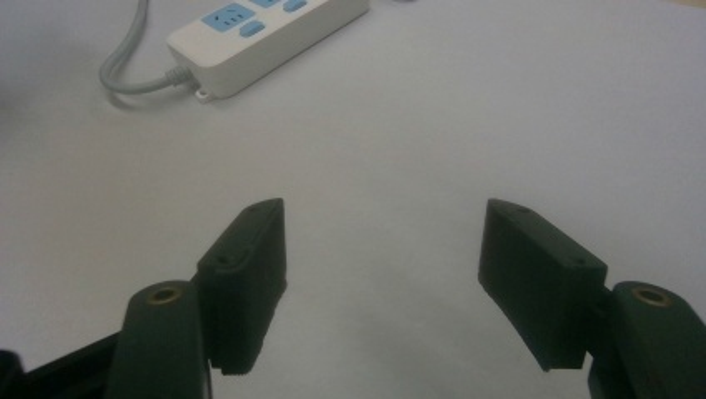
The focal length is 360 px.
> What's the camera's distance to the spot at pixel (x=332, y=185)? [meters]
The spot at pixel (x=332, y=185) sits about 0.215 meters away.
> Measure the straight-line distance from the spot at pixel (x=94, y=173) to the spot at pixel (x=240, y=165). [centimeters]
Just about 10.1 centimeters.
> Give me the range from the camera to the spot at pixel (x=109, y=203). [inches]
About 8.8 inches from the camera.
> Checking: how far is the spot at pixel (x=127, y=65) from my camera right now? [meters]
It's 0.311 meters away.
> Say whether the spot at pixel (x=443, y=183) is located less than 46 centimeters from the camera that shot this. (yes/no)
yes
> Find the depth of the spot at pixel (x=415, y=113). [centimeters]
The depth is 24.3 centimeters.
